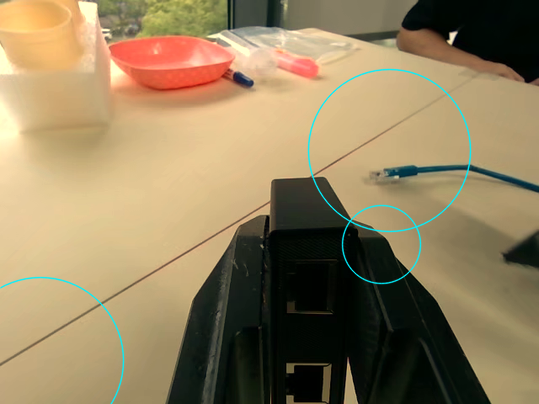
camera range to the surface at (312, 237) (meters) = 0.070
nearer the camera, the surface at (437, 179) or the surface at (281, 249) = surface at (281, 249)
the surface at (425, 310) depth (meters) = 0.060
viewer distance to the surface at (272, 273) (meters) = 0.071
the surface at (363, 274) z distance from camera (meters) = 0.066
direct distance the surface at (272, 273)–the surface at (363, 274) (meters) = 0.019
